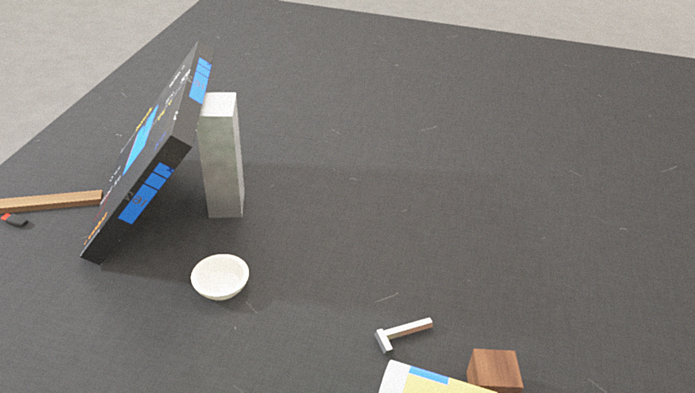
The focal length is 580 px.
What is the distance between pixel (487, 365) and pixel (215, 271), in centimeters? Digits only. 26.1
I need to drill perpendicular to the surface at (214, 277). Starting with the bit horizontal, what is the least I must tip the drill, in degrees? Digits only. 88
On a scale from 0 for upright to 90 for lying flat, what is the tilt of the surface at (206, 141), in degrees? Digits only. 0
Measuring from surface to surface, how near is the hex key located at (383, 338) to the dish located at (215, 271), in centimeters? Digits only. 12.5
